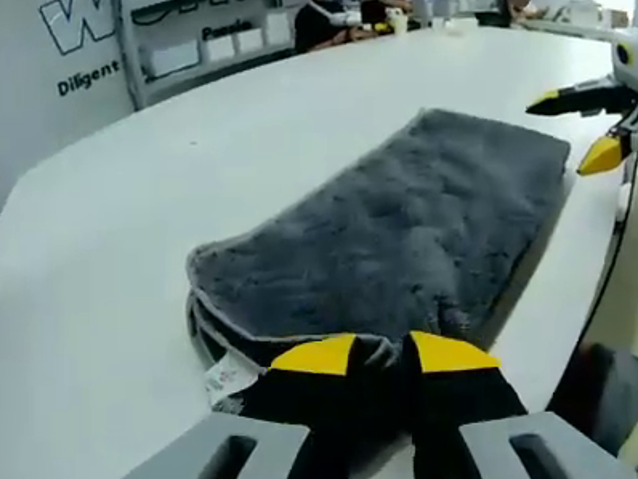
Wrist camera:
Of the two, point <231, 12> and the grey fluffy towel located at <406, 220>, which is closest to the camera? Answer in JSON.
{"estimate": "grey fluffy towel located at <406, 220>"}

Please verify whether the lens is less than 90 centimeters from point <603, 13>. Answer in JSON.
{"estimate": false}

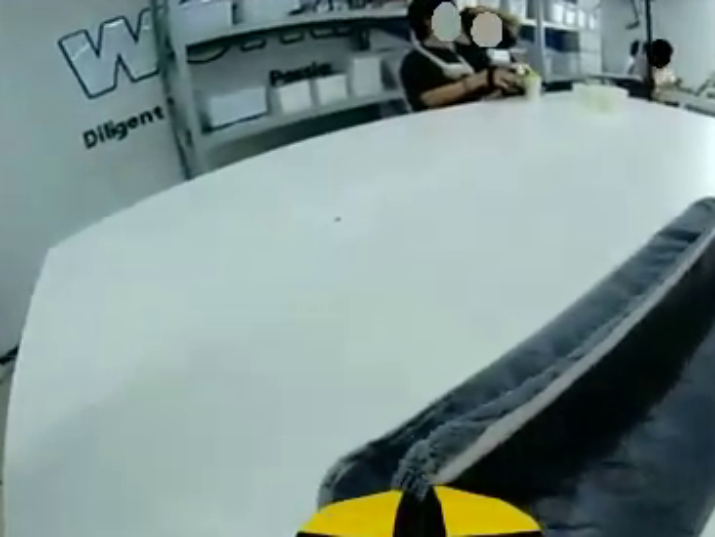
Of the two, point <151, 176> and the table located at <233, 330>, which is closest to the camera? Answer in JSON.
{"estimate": "table located at <233, 330>"}

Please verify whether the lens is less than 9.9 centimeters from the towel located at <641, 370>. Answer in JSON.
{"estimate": false}

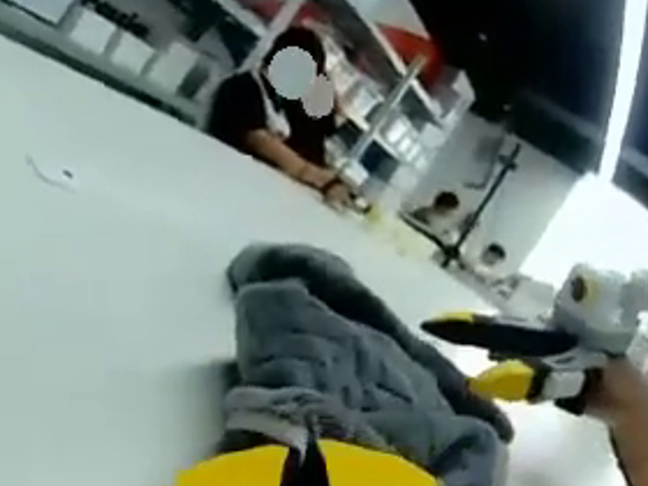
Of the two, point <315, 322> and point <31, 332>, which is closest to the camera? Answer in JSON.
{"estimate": "point <31, 332>"}

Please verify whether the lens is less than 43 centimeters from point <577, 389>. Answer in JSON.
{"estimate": true}

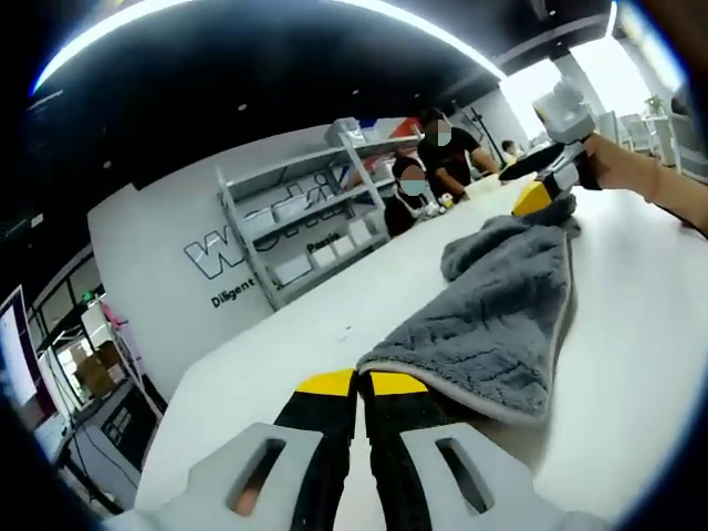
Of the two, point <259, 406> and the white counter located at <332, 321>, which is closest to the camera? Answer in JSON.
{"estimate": "point <259, 406>"}

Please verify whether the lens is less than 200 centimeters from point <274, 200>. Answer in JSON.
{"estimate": false}

